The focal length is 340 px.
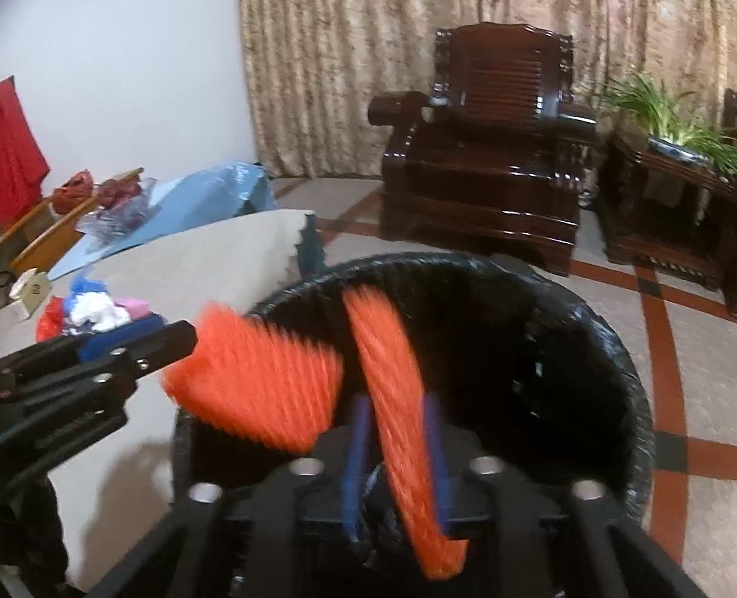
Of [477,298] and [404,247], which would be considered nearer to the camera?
[477,298]

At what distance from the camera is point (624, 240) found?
3.512ft

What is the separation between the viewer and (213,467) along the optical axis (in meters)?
0.200

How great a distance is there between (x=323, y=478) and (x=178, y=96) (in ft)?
8.182

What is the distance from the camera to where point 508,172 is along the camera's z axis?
103.5cm

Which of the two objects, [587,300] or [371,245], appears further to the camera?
[371,245]

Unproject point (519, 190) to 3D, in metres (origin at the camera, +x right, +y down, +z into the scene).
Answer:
(0.515, -0.384, 1.049)

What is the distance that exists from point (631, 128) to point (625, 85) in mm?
228

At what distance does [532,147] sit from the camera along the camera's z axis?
4.464 feet

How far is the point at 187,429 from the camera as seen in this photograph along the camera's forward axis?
202mm

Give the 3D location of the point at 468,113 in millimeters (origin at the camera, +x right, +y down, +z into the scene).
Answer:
(477, -937, 1454)

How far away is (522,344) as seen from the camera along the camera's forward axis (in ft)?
0.913

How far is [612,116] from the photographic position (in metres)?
1.158

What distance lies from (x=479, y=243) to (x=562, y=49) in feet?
3.555

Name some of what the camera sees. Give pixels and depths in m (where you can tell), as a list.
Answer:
- orange foam net [263,381]
- black-lined trash bin [603,337]: 0.212 m

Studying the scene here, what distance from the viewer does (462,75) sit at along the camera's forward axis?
139.3cm

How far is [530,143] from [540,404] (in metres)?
1.533

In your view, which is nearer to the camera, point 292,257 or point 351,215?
point 292,257
